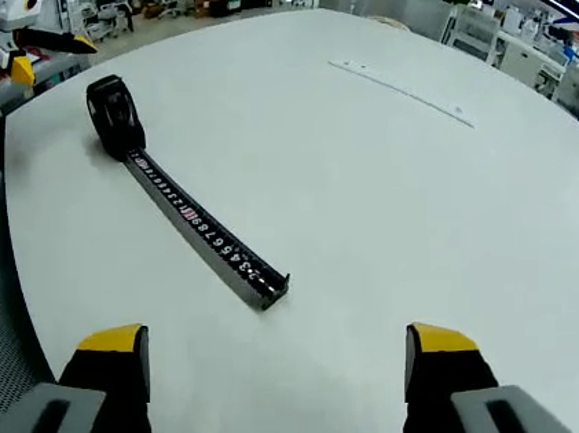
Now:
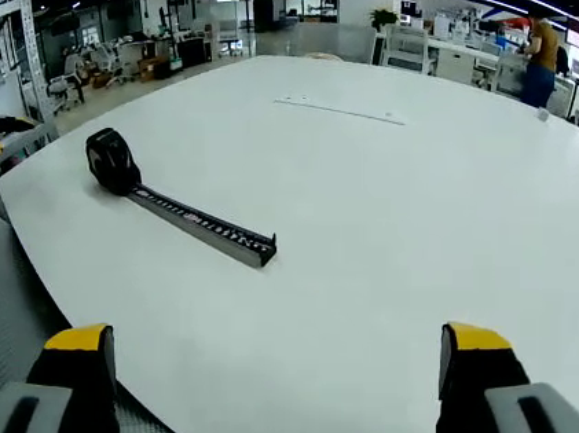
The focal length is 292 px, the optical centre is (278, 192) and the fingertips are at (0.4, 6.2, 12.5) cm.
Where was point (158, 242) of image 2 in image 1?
[144, 231]
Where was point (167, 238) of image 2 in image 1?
[155, 228]
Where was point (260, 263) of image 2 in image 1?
[261, 306]
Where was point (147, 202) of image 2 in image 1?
[144, 177]
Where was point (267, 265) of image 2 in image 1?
[270, 308]
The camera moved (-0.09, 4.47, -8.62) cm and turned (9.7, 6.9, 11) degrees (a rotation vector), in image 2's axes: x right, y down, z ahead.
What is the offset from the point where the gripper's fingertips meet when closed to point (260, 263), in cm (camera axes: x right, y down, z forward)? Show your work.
Match in image 1: (261, 306)
Lens distortion: small
Without the rotation = (261, 306) rotated by (-9.7, -6.9, -11) degrees = (252, 374)
Disparity in y = 374 - 263 = 111 px
Pixels from centre = 374 - 192 = 182 px
Depth = (focal length × move down - pixels from centre × move ahead) / disparity = (292 × 4.47 - 182 × (-8.62)) / 111 = (1305.24 - (-1568.84)) / 111 = 2874.08 / 111 = 25.9 cm
Right of the camera ≈ -1.7 cm
Down from the camera ≈ 6.5 cm
From the fingertips = (right, down, depth) - fingertips = (-1.7, 6.5, 25.9) - (0.4, 6.2, 12.5) = (-2.1, 0.3, 13.4) cm
Between the fingers? no
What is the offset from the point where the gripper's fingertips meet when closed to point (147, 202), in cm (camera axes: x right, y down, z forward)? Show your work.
Match in image 1: (144, 177)
Lens distortion: small
Without the rotation = (144, 177) rotated by (-9.7, -6.9, -11) degrees = (101, 259)
Disparity in y = 259 - 202 = 57 px
Pixels from centre = 259 - 192 = 67 px
Depth = (focal length × move down - pixels from centre × move ahead) / disparity = (292 × 4.47 - 67 × (-8.62)) / 57 = (1305.24 - (-577.54)) / 57 = 1882.78 / 57 = 33.0 cm
Right of the camera ≈ -16.0 cm
Down from the camera ≈ 1.3 cm
From the fingertips = (right, down, depth) - fingertips = (-16.0, 1.3, 33.0) - (0.4, 6.2, 12.5) = (-16.4, -4.9, 20.5) cm
Between the fingers? no
